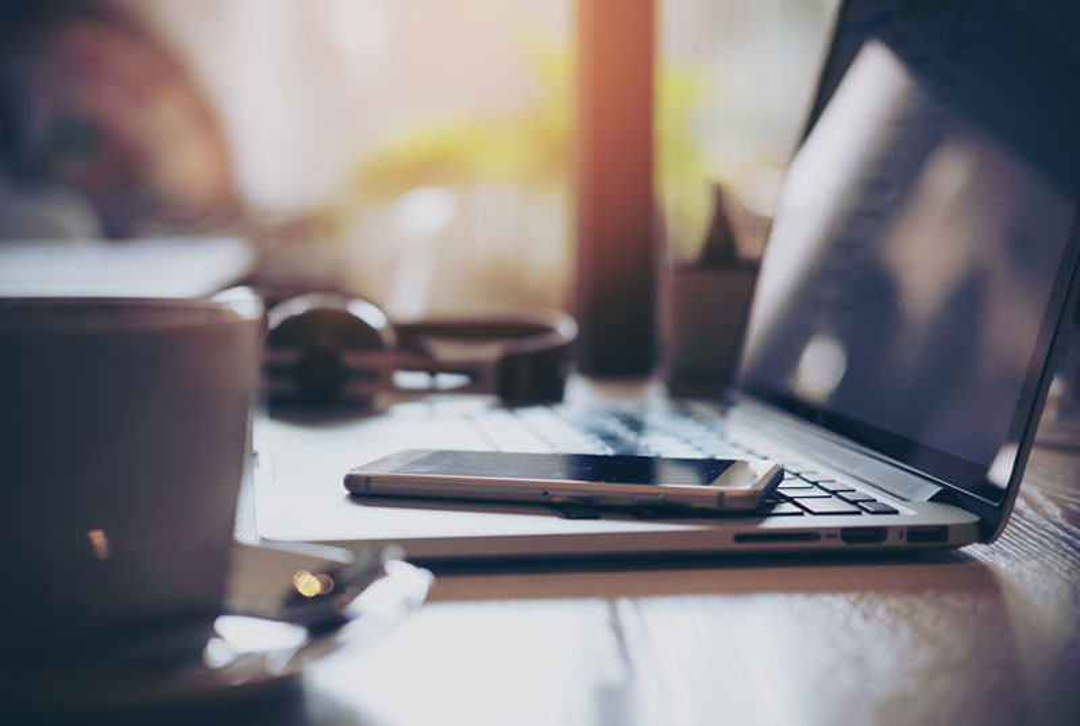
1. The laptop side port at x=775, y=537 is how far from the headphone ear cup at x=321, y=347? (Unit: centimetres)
32.3
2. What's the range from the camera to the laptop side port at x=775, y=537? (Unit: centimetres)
40.5
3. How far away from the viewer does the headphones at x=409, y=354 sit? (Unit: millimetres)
681
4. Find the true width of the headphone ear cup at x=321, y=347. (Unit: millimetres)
65
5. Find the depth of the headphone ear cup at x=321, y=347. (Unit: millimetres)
668
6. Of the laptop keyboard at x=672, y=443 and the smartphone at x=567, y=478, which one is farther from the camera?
laptop keyboard
